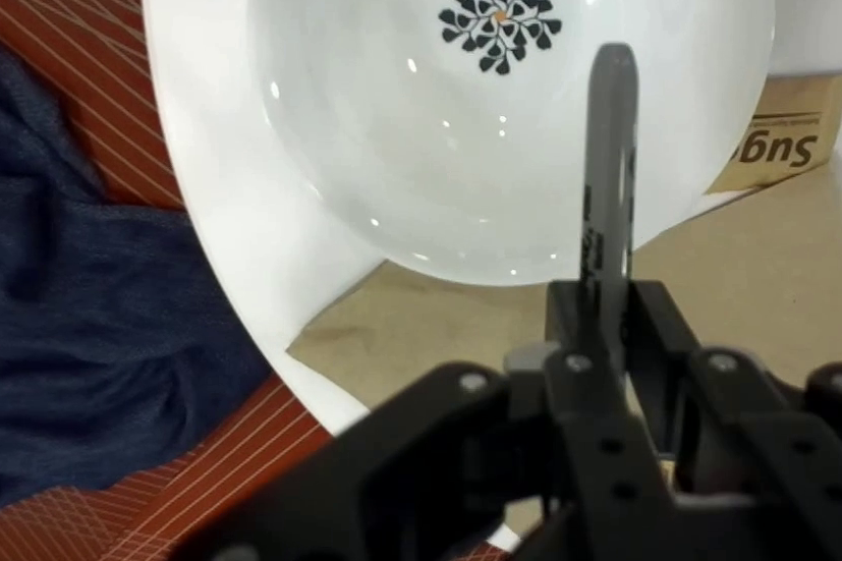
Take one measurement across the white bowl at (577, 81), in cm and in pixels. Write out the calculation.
Physical span ~ 14.6 cm
Edges: (258, 81), (763, 81)
Apparent span = 763 - 258 = 505 px
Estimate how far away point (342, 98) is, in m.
0.24
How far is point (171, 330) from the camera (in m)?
0.63
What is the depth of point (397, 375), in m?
0.34
